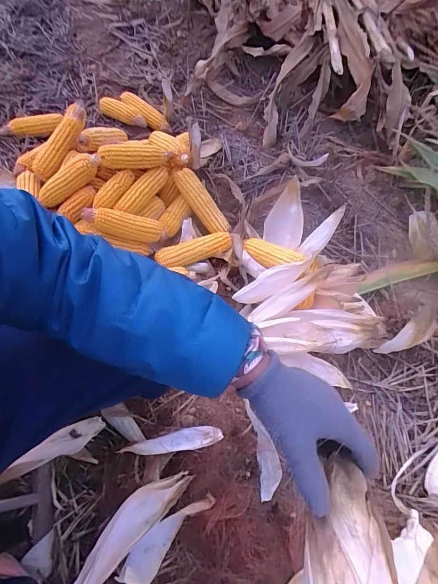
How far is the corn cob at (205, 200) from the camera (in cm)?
90.8
